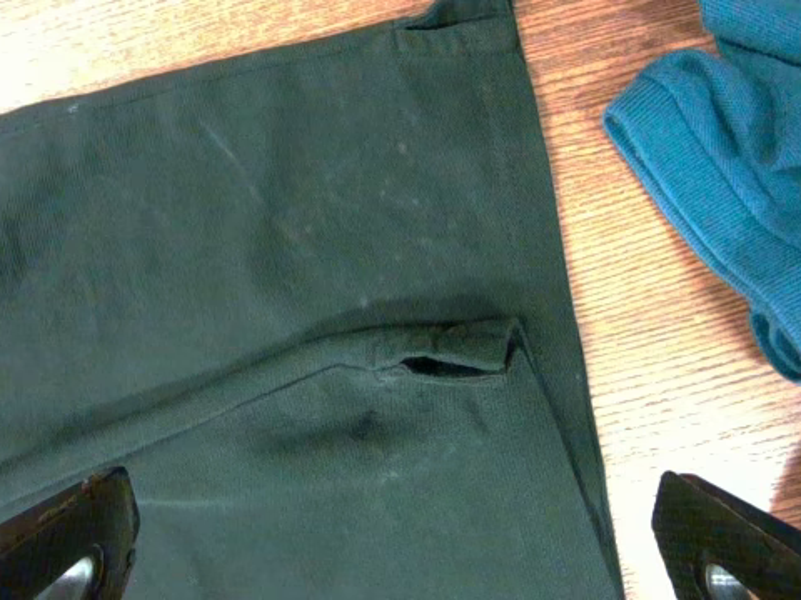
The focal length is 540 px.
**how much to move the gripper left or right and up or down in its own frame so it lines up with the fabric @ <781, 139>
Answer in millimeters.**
The gripper should go 123 millimeters right and 45 millimeters up.

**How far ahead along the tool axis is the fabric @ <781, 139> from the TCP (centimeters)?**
Roughly 11.2 centimeters.

